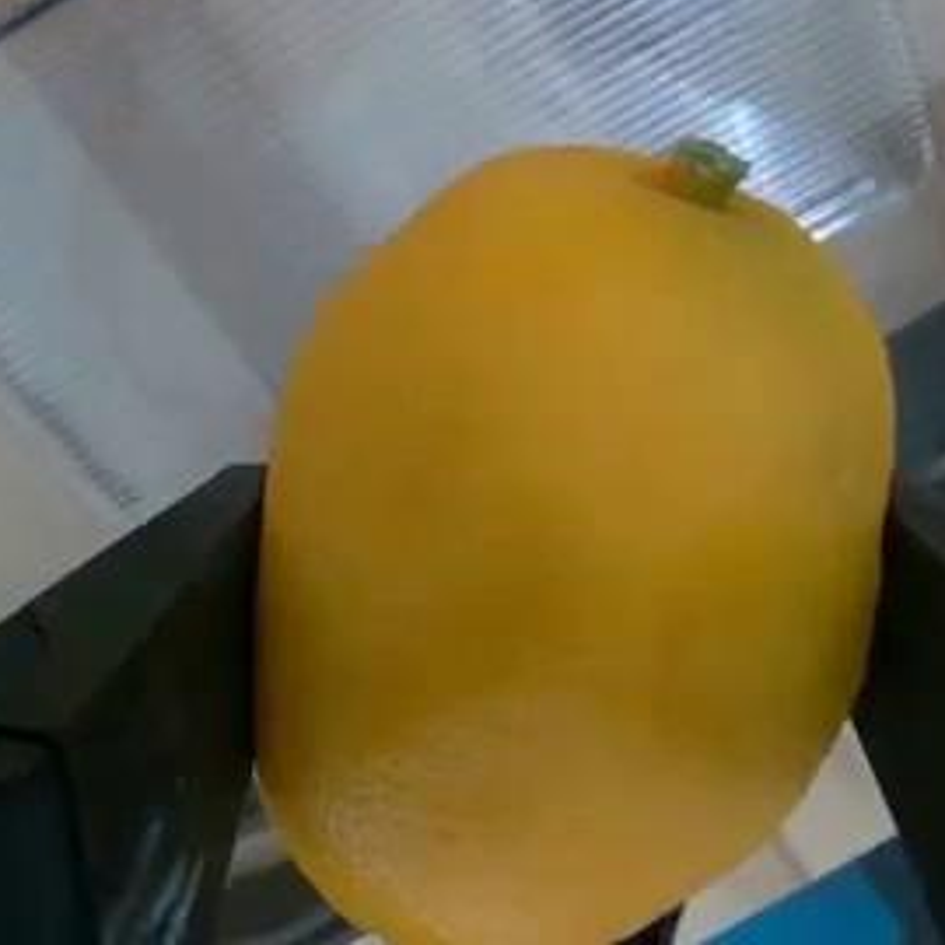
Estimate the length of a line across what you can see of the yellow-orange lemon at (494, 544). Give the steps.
Actual span ≈ 5.0 cm
Endpoints: (264, 544), (880, 544)
Span in the image = 880 - 264 = 616 px
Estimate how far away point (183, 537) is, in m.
0.087
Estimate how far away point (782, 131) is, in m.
0.248
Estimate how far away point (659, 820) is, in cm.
8.7
